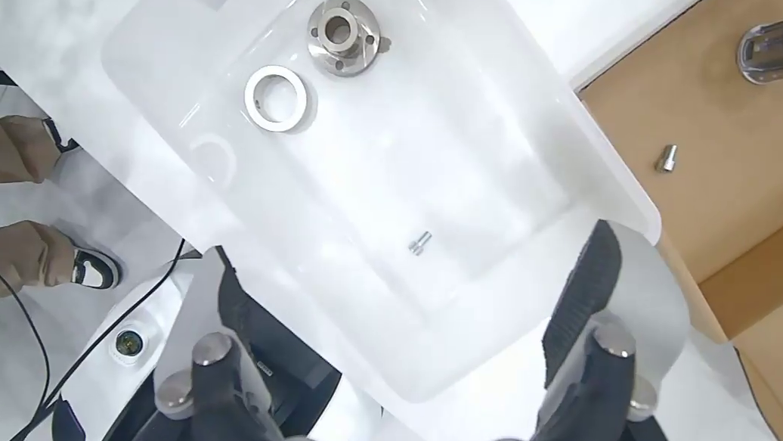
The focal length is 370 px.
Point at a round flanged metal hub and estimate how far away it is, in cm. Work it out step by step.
Position in the image: (343, 26)
Edge pixels: (307, 36), (380, 36)
Apparent size = 380 - 307 = 73 px
Actual size ~ 5.8 cm
Depth = focal length * actual size / apparent size = 370 * 5.8 / 73 = 29.4 cm
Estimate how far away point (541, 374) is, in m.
0.347
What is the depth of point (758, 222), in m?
0.298
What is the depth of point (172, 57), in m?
0.249
